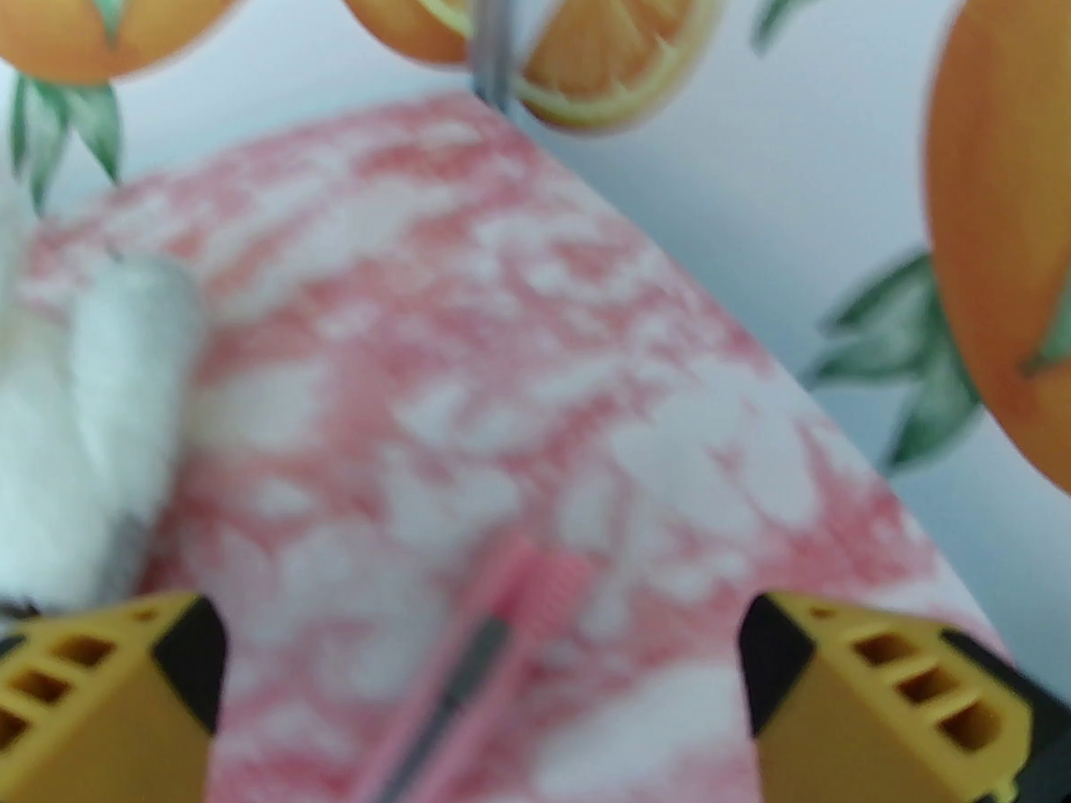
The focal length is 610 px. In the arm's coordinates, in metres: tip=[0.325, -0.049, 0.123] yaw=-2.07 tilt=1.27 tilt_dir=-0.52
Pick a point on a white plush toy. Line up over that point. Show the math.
White plush toy: pixel (59, 421)
Going straight down, the gripper lands at: (476, 736)
Gap right in the image ≈ -0.133 m
Gap up in the image ≈ 0.063 m
Image right, in the arm's axes = (cos(yaw), sin(yaw)) = (cos(-2.07), sin(-2.07)) = (-0.479, -0.878)
Image up, in the arm's axes = (-sin(yaw), cos(yaw)) = (0.878, -0.479)
Move = gap right · image right + gap up · image up = -0.133 · (-0.479, -0.878) + 0.063 · (0.878, -0.479) = (0.119, 0.087) m
New position = tip + move = (0.325, -0.049) + (0.119, 0.087) = (0.444, 0.038) m
Length of the move = √(0.119² + 0.087²) = 0.147 m
Already lined up (within 0.02 m)? 0.147 ≥ 0.02, so no
